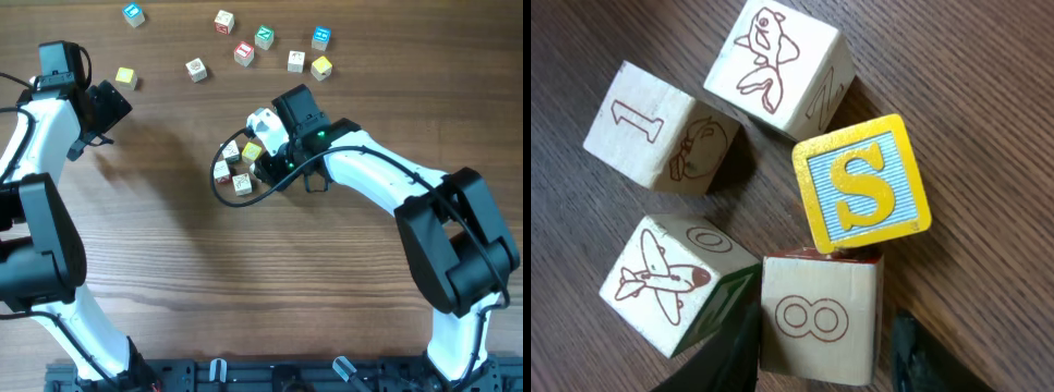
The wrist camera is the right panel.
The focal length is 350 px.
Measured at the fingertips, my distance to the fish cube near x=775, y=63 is 2.8 in.
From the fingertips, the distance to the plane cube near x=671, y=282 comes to 1.8 in.
